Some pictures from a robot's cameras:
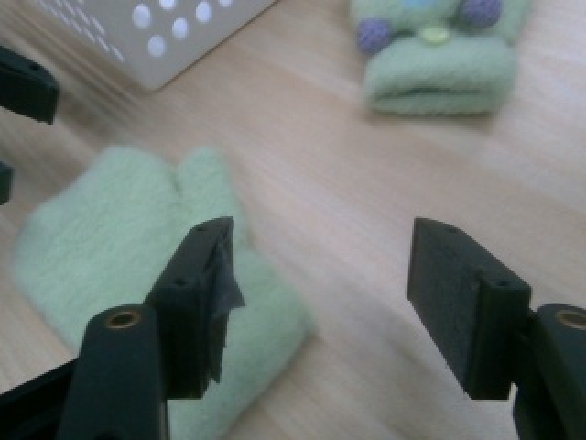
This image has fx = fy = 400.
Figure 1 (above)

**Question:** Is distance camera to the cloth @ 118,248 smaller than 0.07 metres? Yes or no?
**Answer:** No

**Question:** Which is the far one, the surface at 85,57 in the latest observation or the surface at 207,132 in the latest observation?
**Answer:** The surface at 85,57 in the latest observation

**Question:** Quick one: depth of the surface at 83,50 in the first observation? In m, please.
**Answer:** 0.238 metres

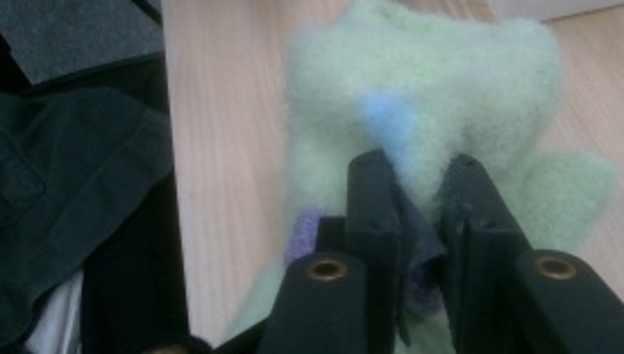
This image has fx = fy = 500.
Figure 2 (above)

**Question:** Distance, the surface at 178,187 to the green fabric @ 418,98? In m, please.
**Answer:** 0.116 metres

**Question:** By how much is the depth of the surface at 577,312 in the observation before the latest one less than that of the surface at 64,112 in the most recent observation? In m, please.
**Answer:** 0.249 metres

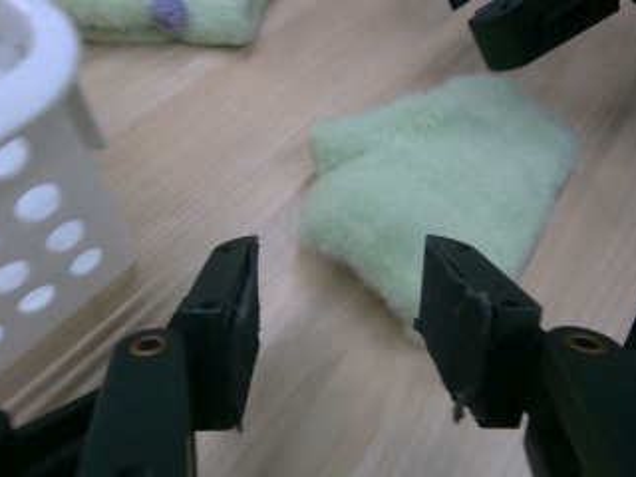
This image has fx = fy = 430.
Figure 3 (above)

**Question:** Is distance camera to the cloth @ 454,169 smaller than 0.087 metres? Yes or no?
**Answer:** No

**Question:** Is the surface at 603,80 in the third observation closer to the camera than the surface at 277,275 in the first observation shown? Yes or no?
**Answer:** No

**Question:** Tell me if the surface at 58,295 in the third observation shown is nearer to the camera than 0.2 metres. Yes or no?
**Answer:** Yes

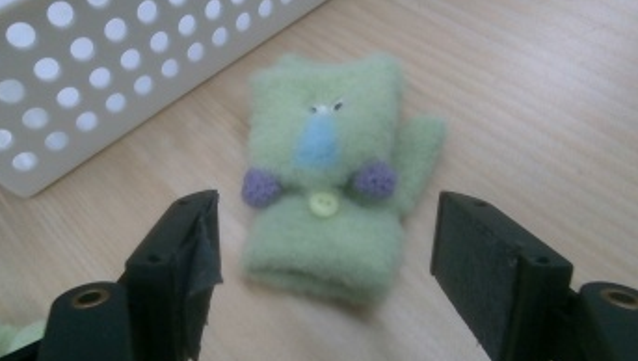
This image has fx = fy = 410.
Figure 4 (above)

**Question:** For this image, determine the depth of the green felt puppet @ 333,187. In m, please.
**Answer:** 0.156 metres

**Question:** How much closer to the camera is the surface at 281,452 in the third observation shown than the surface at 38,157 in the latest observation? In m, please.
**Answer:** 0.046 metres

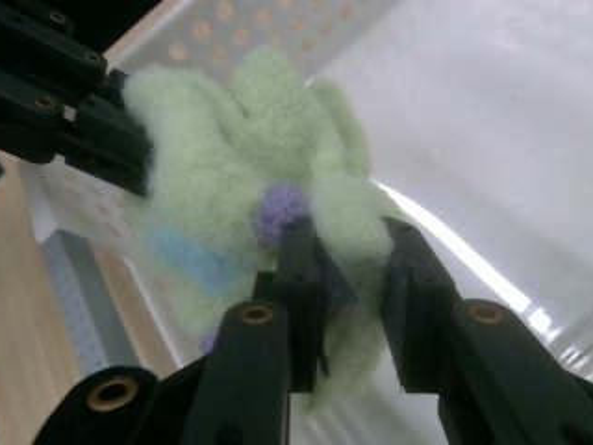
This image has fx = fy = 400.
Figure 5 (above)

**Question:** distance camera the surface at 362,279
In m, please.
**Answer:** 0.091 metres

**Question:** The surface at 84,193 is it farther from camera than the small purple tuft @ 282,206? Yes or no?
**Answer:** Yes

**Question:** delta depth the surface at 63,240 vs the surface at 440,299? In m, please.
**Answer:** 0.079 metres

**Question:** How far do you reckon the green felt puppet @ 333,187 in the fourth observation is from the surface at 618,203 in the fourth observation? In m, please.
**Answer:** 0.118 metres

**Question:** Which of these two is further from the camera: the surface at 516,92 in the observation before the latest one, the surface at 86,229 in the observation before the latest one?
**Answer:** The surface at 516,92 in the observation before the latest one

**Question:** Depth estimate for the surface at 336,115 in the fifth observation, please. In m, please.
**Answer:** 0.129 metres

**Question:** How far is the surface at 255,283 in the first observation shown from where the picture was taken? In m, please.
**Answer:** 0.136 metres

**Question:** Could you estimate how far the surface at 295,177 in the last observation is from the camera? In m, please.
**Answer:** 0.111 metres

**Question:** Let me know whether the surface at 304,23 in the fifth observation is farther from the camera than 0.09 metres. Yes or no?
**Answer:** Yes

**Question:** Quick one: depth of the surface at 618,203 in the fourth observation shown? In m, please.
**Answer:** 0.173 metres

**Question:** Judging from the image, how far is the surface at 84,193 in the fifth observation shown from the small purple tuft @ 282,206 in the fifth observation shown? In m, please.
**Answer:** 0.133 metres

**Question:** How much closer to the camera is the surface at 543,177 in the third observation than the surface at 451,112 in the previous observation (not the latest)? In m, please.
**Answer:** 0.055 metres

